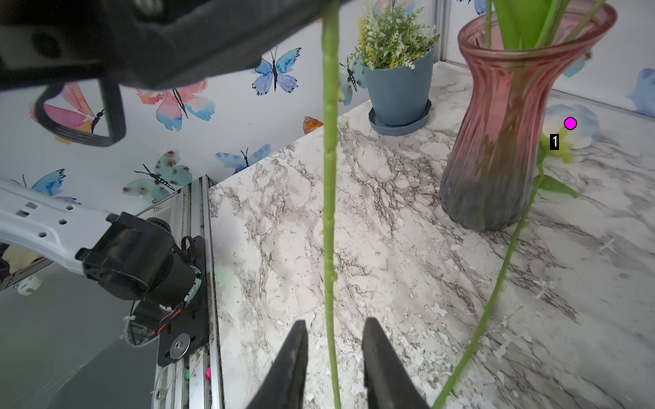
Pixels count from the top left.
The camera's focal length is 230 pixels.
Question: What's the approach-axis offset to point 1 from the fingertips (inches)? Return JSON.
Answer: {"value_in": 10.6}

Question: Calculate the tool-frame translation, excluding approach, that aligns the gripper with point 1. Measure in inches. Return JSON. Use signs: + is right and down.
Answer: {"right_in": 13.1, "down_in": -1.5}

